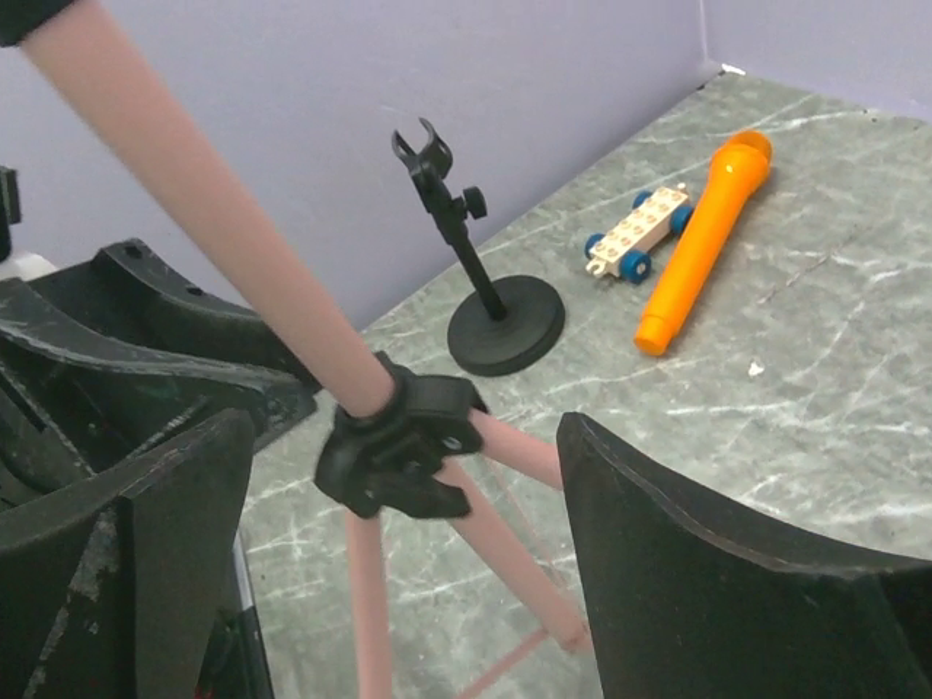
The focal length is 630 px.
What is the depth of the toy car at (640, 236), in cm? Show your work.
Real size ≈ 11.1 cm
Edges: (596, 276), (688, 195)
Size in pixels = √((688 − 596)² + (276 − 195)²) = 123 px
Distance from the camera = focal length × real size / size in pixels = 630 × 11.1 / 123 = 56.9 cm
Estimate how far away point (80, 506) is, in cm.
8.8
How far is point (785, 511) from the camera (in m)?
0.390
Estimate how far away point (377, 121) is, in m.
0.630
